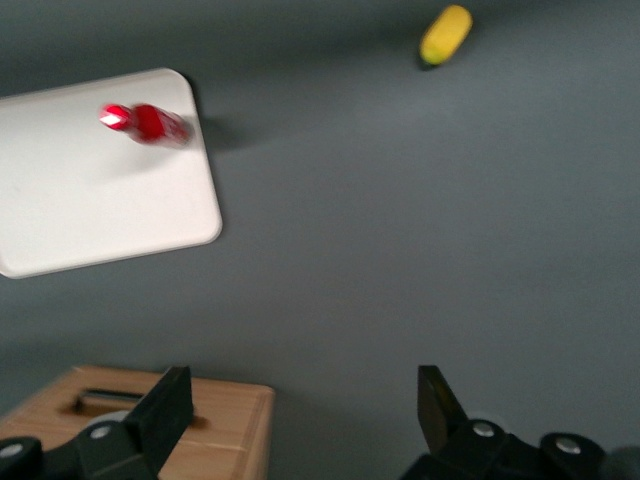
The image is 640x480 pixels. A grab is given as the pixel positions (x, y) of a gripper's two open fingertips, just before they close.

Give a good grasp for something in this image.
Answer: [[116, 91], [150, 148]]

